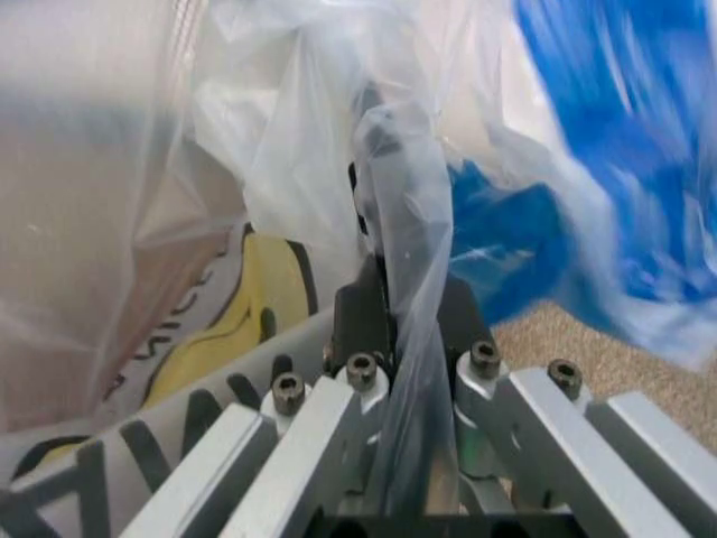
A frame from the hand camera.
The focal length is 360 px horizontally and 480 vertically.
What depth does the camera see the surface at 714,436 at?

32.3 centimeters

Work out how far the surface at 605,382 is from the camera's viewpoint.

34.7 centimeters

What's the depth of the surface at 585,353 in this frame?

35.9 centimeters

What's the depth of the surface at 611,378 in this frame?

34.8 centimeters

